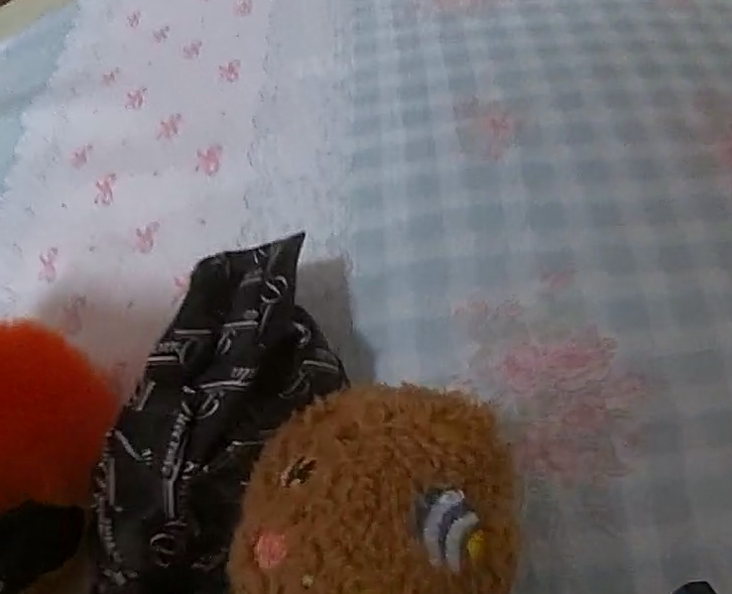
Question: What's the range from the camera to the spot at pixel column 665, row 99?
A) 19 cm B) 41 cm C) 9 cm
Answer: A) 19 cm

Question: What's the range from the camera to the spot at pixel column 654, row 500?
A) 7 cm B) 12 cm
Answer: B) 12 cm

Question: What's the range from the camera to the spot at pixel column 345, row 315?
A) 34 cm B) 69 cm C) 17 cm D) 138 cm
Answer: C) 17 cm

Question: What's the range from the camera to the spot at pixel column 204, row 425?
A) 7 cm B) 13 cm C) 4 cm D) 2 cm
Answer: B) 13 cm

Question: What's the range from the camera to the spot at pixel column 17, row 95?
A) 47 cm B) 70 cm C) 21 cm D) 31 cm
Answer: D) 31 cm

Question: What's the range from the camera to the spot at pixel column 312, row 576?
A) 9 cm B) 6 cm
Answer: A) 9 cm

